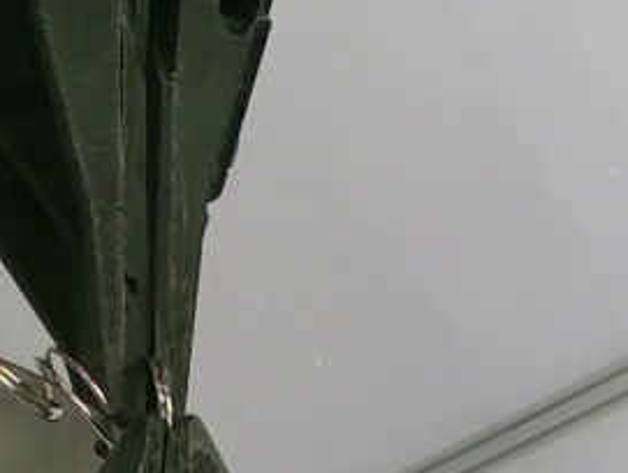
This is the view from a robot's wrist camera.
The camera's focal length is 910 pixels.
Q: If I'm looking through this camera, how far away is point <415, 302>? Reply in plain English.
A: The range from the camera to point <415, 302> is 85.2 centimetres.
Q: what is distance of point <397, 52> to the camera
Reply in plain English.
A: In this image, the depth of point <397, 52> is roughly 73.2 centimetres.
Q: I'm wondering how far point <415, 302> is from point <174, 365>. Reply in plain English.
A: The Euclidean distance from point <174, 365> to point <415, 302> measures 70.9 centimetres.
Q: Please compare point <253, 179> and point <174, 365> and say which is nearer to the camera. Reply in plain English.
A: When point <253, 179> and point <174, 365> are compared by distance to the camera, the closer is point <174, 365>.
